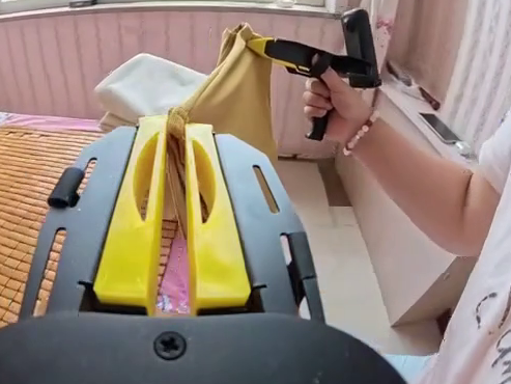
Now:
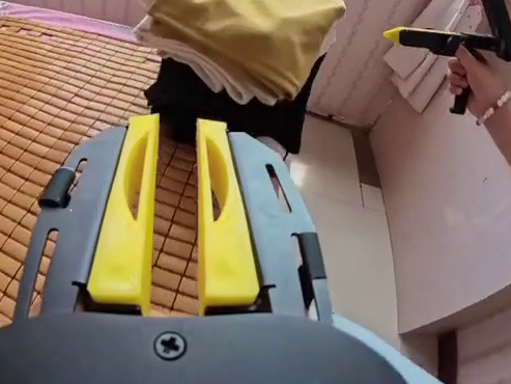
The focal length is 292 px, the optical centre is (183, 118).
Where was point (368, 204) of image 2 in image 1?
[341, 223]
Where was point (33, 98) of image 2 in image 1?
[41, 181]
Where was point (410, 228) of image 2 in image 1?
[380, 233]
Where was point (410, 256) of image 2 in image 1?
[385, 256]
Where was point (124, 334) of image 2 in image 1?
on the gripper
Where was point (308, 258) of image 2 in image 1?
on the gripper
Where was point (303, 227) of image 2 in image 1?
on the gripper
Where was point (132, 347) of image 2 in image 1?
on the gripper
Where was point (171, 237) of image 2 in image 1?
hidden
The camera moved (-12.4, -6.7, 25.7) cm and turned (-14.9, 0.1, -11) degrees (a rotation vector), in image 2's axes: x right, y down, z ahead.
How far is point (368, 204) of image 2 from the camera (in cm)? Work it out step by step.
Same point in image 1: (341, 223)
Lens distortion: too large to triangulate
Depth by eye ~ 114.4 cm
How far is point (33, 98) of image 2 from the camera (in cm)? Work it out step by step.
Same point in image 1: (41, 181)
Lens distortion: too large to triangulate
Depth by eye ~ 57.1 cm
